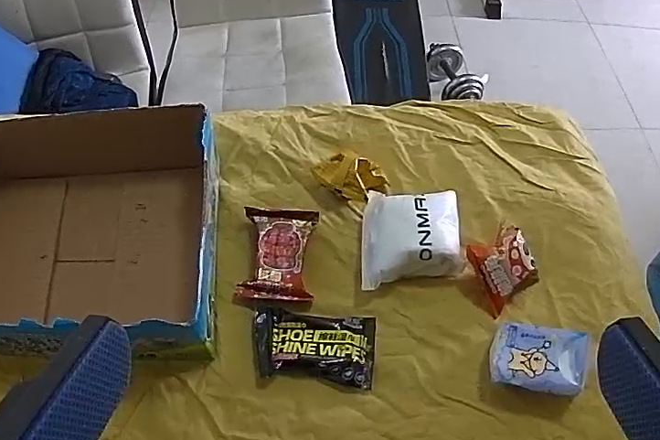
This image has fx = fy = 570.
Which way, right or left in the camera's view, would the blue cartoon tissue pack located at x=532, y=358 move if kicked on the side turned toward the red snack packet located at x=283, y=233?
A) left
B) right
B

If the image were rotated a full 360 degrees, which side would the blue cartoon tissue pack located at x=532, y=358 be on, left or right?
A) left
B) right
B

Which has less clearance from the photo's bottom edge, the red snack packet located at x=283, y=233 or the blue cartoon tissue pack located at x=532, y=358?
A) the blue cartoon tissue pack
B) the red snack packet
A

